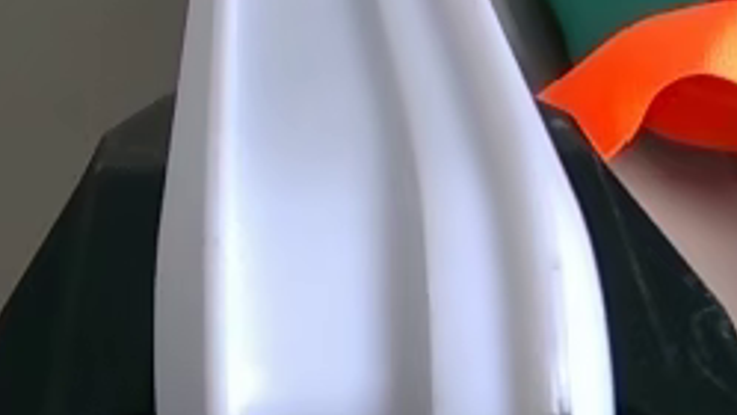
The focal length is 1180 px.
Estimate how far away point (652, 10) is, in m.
0.301
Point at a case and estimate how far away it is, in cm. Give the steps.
Location: (353, 167)
Edges: (172, 146), (544, 129)
Span in pixels = sqrt((544 - 172)^2 + (146 - 129)^2) = 372 px
Real span ≈ 2.7 cm
Distance from the camera = focal length * real span / span in pixels = 1180 * 2.7 / 372 = 8.6 cm
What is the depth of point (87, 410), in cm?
7.8
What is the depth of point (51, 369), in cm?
8.1
